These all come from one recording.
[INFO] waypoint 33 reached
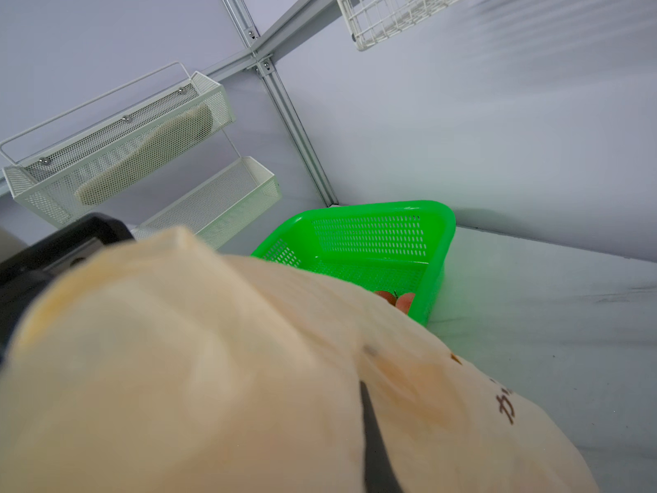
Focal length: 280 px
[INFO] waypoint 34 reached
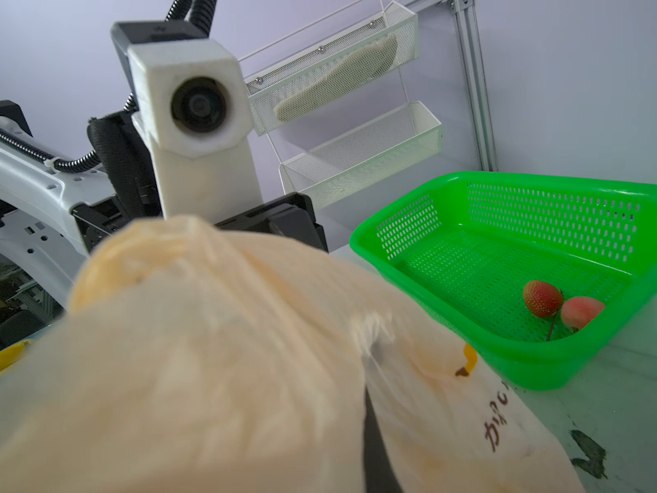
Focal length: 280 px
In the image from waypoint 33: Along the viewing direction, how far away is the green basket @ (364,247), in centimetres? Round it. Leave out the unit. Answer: 52
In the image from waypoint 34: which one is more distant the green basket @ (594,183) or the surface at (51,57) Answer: surface at (51,57)
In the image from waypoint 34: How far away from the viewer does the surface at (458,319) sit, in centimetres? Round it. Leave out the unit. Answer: 26
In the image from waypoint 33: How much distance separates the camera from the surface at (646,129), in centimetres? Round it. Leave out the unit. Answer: 25
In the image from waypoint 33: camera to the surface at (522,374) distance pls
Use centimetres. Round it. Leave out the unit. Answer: 28
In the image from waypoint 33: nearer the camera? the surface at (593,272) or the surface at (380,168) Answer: surface at (593,272)
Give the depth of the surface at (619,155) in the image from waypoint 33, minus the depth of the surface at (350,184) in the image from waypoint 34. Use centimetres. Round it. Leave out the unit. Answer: -27
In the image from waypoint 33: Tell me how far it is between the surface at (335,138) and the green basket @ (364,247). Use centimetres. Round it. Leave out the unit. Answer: 27
